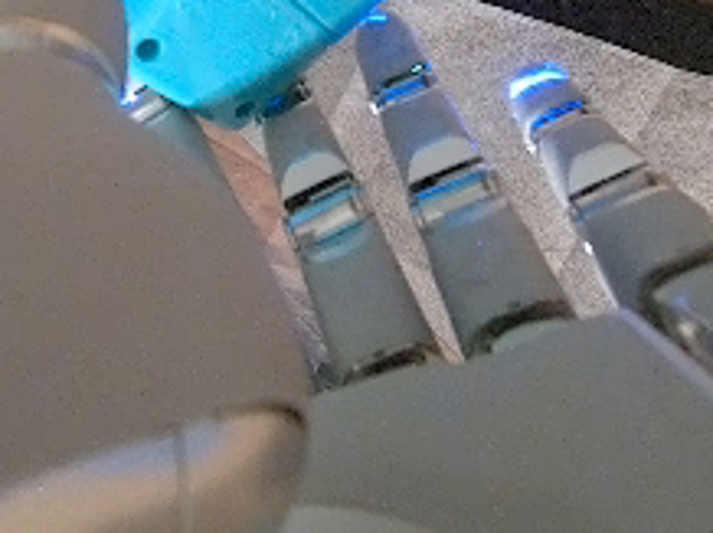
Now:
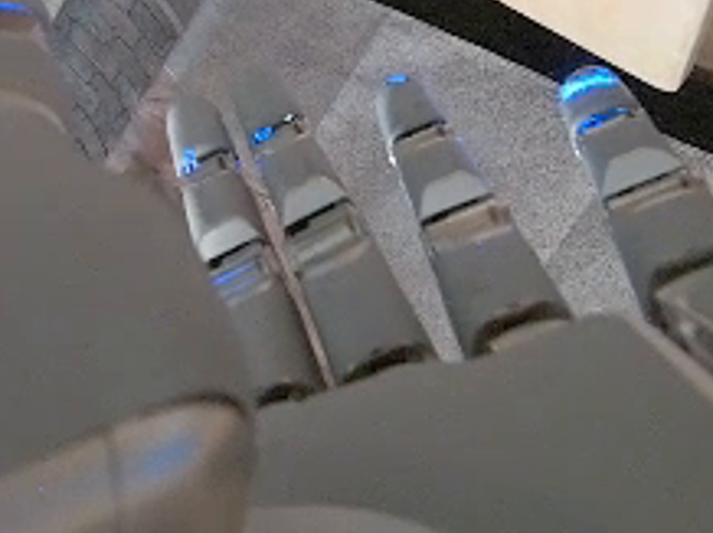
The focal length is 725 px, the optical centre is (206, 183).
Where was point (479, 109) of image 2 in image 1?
[497, 64]
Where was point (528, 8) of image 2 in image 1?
out of view
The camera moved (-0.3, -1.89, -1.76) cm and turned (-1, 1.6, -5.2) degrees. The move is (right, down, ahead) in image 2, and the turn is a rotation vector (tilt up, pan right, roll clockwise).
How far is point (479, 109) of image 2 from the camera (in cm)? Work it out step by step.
In image 1: (497, 64)
Lens distortion: small, but non-square pixels can throw off triangulation
Estimated depth ≈ 57.2 cm
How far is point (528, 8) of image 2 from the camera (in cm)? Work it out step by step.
In image 1: out of view, so can't triangulate
Estimated depth ≈ 29.3 cm
